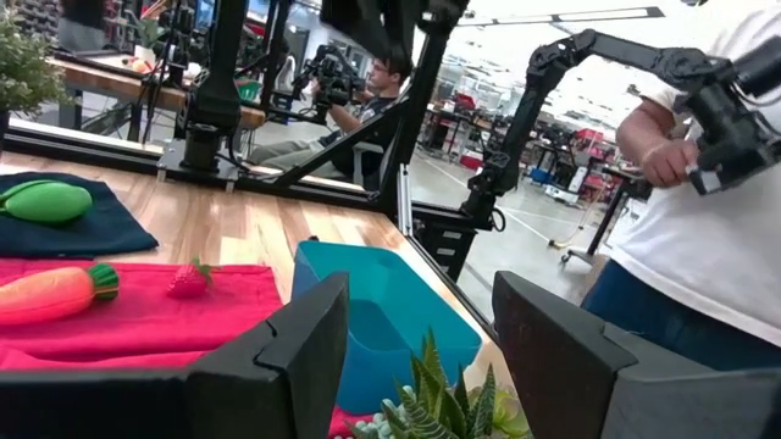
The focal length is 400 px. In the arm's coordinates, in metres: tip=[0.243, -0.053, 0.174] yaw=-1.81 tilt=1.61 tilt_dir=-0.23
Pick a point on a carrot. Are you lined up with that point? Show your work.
Carrot: pixel (55, 294)
Spot straight below the gripper: below the image
Gap right in the image ≈ -0.235 m
Gap up in the image ≈ 0.173 m
Image right, in the arm's axes = (cos(yaw), sin(yaw)) = (cos(-1.81), sin(-1.81)) = (-0.237, -0.972)
Image up, in the arm's axes = (-sin(yaw), cos(yaw)) = (0.972, -0.237)
Move = gap right × image right + gap up × image up = -0.235 × (-0.237, -0.972) + 0.173 × (0.972, -0.237) = (0.224, 0.187) m
Target = tip + move = (0.243, -0.053) + (0.224, 0.187) = (0.467, 0.134) m
Distance to move = √(0.224² + 0.187²) = 0.292 m
Lined up (within 0.02 m)? 0.292 ≥ 0.02, so no
